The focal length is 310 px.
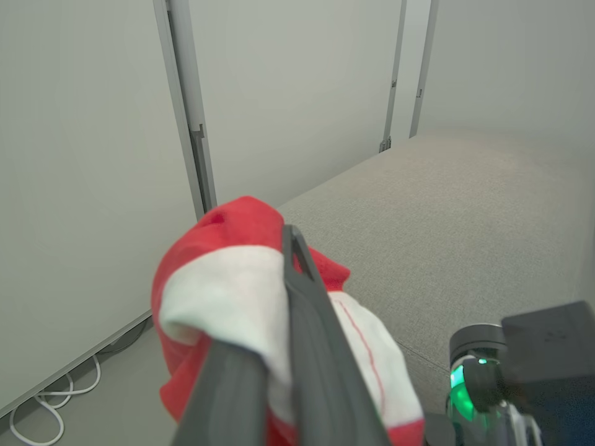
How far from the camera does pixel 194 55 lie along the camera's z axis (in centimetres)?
64.1

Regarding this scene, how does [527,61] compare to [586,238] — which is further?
[527,61]

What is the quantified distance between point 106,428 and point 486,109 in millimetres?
1565

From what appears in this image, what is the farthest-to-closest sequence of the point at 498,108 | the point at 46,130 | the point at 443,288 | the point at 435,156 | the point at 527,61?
the point at 498,108 > the point at 527,61 > the point at 435,156 > the point at 46,130 > the point at 443,288

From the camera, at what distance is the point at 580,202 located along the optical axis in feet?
2.192

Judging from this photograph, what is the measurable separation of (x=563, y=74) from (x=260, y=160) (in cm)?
105.6

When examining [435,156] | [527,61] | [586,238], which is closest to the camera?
[586,238]

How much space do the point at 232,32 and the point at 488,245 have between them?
0.702 meters

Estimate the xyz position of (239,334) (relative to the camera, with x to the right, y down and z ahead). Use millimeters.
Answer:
(-12, 23, 63)

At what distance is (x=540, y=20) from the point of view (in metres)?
0.969

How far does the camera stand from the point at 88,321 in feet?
2.145

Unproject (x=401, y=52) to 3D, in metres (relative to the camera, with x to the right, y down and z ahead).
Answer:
(0.468, -0.769, 1.339)

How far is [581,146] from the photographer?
104.1cm

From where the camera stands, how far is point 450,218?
57.1 centimetres

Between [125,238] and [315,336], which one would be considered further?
[125,238]

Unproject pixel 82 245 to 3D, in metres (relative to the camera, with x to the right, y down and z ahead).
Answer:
(-0.437, 0.046, 0.592)

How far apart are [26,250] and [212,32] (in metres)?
0.583

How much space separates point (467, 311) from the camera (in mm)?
402

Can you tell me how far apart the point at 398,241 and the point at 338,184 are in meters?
0.273

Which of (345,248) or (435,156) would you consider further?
(435,156)

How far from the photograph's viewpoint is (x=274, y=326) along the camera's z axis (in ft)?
0.220

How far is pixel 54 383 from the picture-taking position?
0.679 meters

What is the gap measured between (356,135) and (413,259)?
95.2cm
